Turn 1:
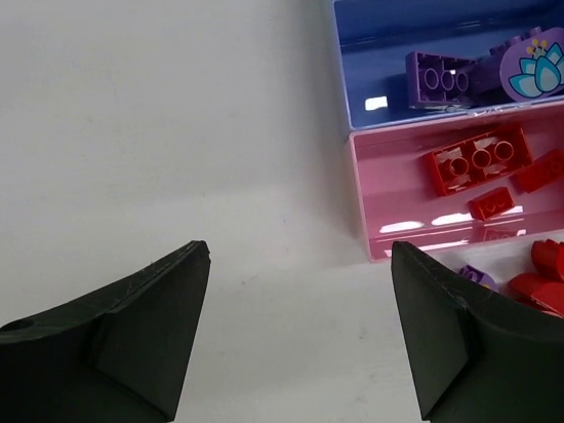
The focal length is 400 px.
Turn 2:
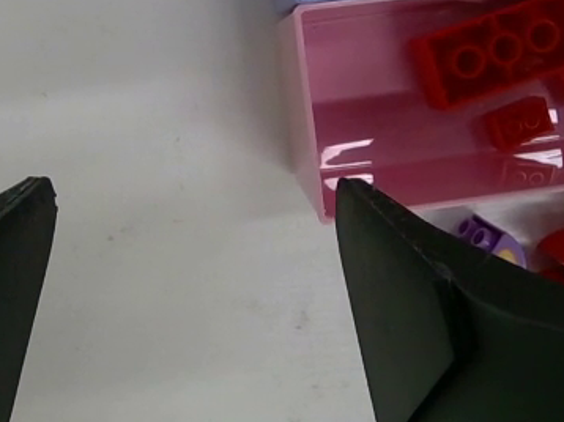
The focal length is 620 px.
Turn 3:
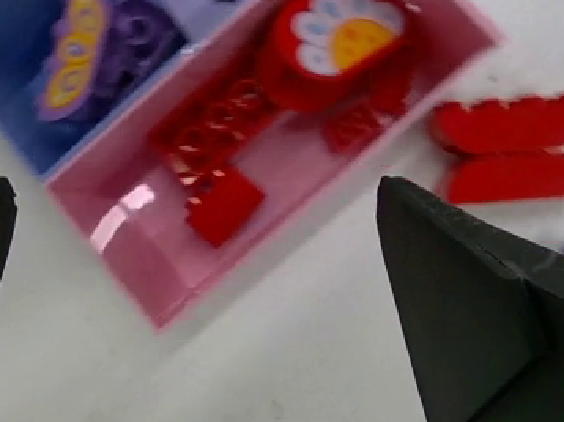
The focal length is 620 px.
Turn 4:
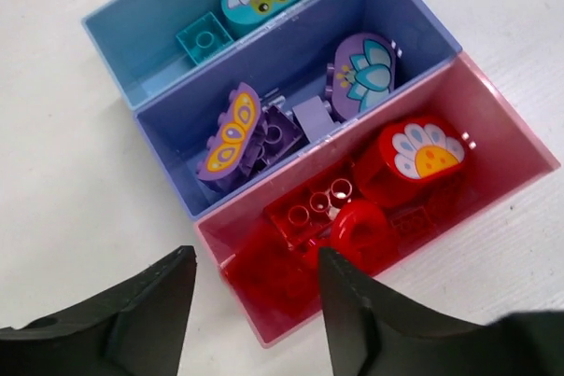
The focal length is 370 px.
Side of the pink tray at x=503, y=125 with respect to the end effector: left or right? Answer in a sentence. The pink tray at x=503, y=125 lies to the gripper's right.
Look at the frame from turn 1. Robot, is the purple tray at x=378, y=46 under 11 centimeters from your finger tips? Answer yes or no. No
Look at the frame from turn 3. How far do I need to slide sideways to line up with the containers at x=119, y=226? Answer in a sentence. Measured left/right from the fingertips, the containers at x=119, y=226 sits 3.7 centimeters to the left.
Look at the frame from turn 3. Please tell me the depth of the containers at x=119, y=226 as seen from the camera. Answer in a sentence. Looking through the camera, the containers at x=119, y=226 is about 27.8 centimeters away.
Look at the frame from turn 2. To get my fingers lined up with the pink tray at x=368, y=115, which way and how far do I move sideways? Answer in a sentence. Centering the tool tip on the pink tray at x=368, y=115 calls for a sideways translation of 7.4 centimeters to the right.
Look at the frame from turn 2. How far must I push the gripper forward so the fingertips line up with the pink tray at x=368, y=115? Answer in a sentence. The gripper's remaining advance to be level with the pink tray at x=368, y=115 is 9.2 centimeters.
